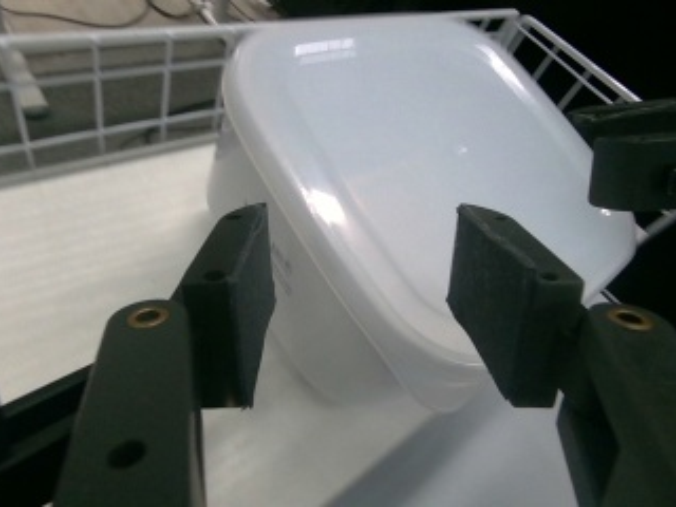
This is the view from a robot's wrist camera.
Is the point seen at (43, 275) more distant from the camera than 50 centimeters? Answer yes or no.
no
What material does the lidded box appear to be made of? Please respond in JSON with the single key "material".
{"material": "plastic"}
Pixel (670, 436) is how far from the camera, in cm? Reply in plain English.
Close to 5 centimeters.
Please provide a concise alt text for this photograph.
A lidded, translucent white container rests in a white wire basket, with dark gripper fingers in the foreground.
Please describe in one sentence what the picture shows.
The picture shows the black jaws of a gripper positioned near a whitish, lidded container that sits inside a white wire-framed basket with a pale lining.
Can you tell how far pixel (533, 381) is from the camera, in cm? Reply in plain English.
The camera is 8 centimeters from pixel (533, 381).
